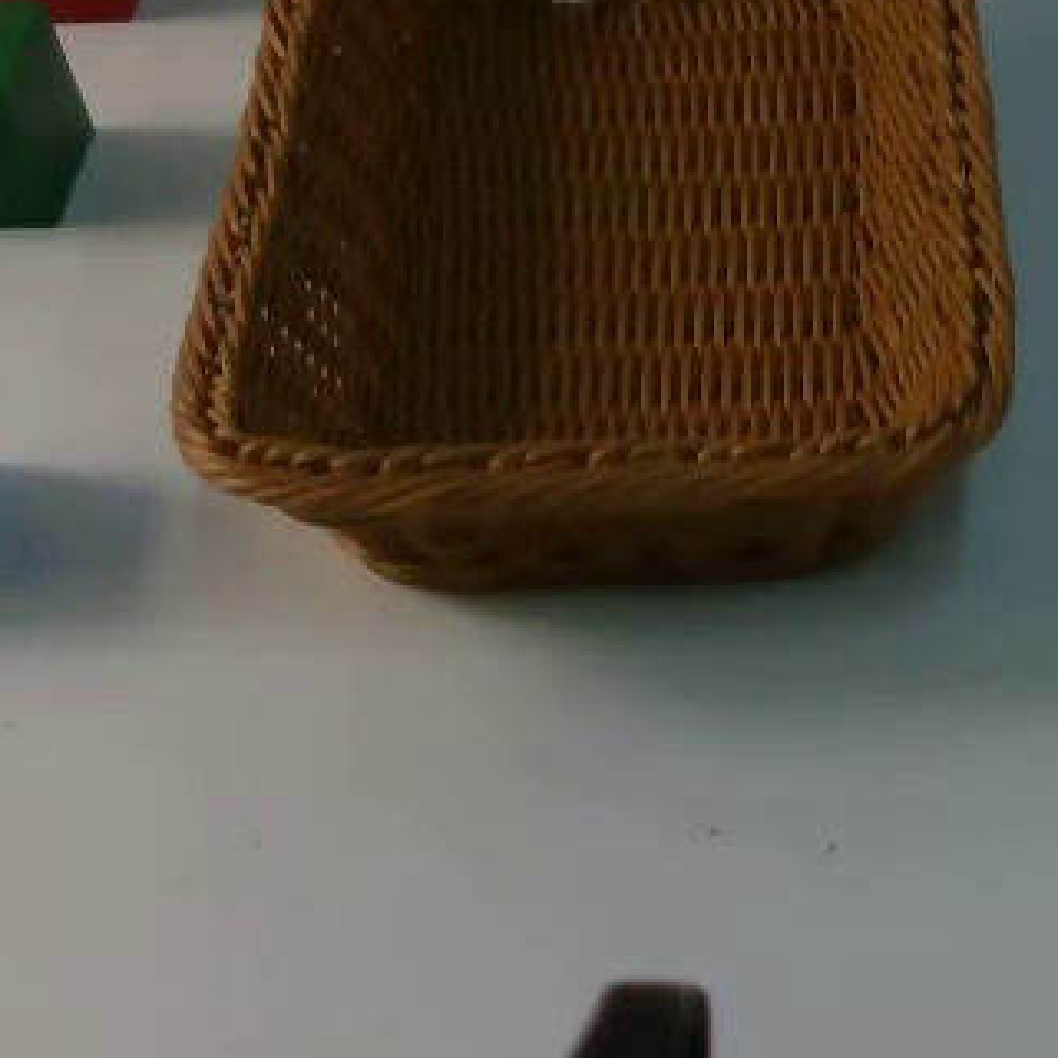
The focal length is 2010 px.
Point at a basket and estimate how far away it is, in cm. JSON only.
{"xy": [613, 166], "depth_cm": 61.6}
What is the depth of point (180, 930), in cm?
45.3
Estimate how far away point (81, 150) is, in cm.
63.8
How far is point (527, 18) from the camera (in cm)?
66.9
